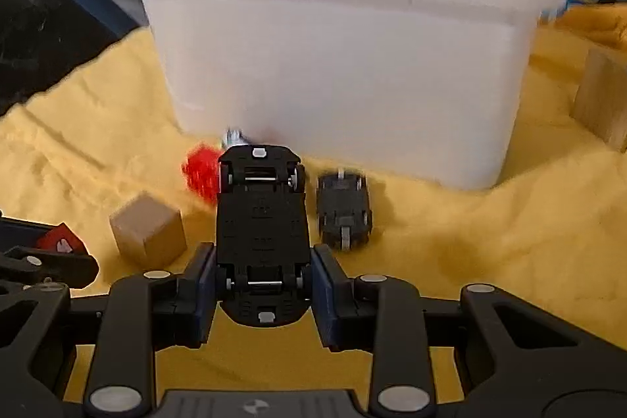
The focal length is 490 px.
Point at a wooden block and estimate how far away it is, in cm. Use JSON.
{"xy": [146, 228], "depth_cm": 25.7}
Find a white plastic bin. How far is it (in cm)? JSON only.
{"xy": [369, 38], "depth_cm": 26.2}
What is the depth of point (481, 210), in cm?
27.8
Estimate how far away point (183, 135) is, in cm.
37.7
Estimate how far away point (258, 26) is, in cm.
28.8
